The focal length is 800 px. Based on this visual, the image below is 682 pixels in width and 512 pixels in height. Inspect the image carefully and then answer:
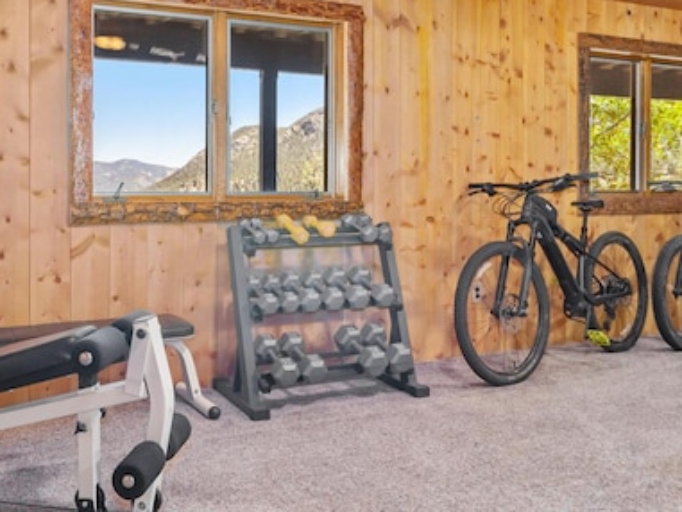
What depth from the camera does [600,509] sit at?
2.47 m

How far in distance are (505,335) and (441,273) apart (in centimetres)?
55

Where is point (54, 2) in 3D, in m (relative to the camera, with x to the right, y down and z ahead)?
(-1.26, -1.11, 3.48)

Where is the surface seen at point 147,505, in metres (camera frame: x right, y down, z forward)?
(-0.52, 0.67, 2.24)

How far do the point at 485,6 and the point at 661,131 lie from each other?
1.85 metres

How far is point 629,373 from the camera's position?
4.21 metres

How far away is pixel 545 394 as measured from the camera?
380cm

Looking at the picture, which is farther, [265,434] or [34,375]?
[265,434]

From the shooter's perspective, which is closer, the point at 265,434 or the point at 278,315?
the point at 265,434

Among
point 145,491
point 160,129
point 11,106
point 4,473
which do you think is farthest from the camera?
point 160,129

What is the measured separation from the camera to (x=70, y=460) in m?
2.92

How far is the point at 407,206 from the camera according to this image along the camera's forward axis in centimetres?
438

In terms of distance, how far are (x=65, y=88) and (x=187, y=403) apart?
1.51 m

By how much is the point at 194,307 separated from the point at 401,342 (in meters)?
1.01

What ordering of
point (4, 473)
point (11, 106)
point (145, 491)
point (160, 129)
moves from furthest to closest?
point (160, 129)
point (11, 106)
point (4, 473)
point (145, 491)

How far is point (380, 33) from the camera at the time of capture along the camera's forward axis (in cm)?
424

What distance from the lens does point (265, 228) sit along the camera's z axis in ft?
12.7

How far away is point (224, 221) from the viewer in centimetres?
394

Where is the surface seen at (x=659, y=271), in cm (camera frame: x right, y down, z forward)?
(188, 9, 473)

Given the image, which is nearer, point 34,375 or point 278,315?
point 34,375

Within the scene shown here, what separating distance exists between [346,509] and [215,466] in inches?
23.3

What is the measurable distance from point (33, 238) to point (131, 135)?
79 centimetres

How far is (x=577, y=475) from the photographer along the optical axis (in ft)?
9.04
